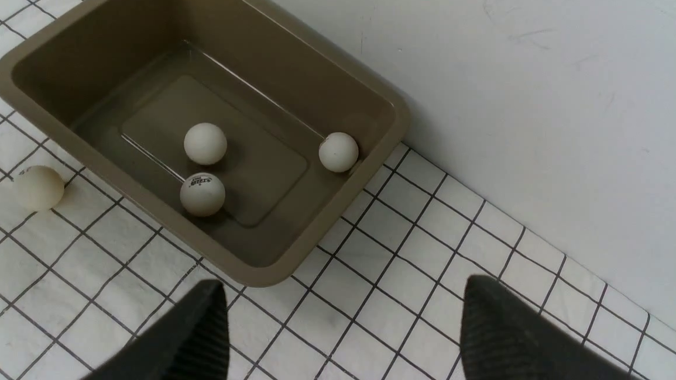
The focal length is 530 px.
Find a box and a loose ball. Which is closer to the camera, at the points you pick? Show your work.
Box: pixel (119, 34), depth ≈ 52.6 cm
Loose ball: pixel (39, 187), depth ≈ 46.5 cm
Depths: 46.5 < 52.6
Answer: loose ball
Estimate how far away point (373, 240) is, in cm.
52.3
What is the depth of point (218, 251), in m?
0.397
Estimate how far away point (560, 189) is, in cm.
49.5
